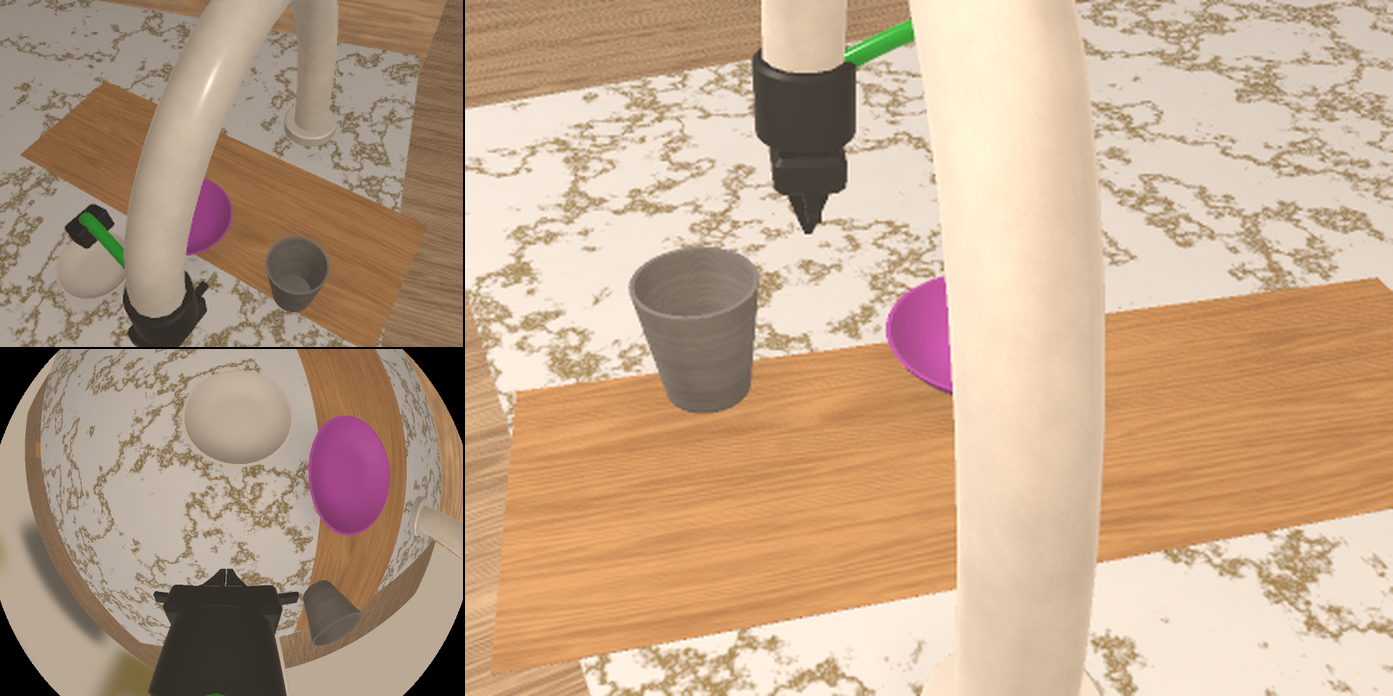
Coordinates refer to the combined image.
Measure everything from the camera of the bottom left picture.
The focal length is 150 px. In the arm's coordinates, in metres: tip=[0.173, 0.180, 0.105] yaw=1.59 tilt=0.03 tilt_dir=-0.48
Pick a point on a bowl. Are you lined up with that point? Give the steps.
Bowl: at (237, 419)
Spot straight below the gripper: (227, 558)
Offset right in the image ≈ 0.016 m
Offset up in the image ≈ 0.163 m
Image right, in the arm's axes = (cos(yaw), sin(yaw)) = (cos(1.59), sin(1.59)) = (-0.019, 1.000)
Image up, in the arm's axes = (-sin(yaw), cos(yaw)) = (-1.000, -0.019)
Move = offset right * image right + offset up * image up = 0.016 * (-0.019, 1.000) + 0.163 * (-1.000, -0.019) = (-0.163, 0.013) m
New position = tip + move = (0.173, 0.180) + (-0.163, 0.013) = (0.010, 0.193) m
Length of the move = sqrt((-0.163)^2 + 0.013^2) = 0.164 m
Lined up (within 0.02 m)? 0.164 >= 0.02, so no
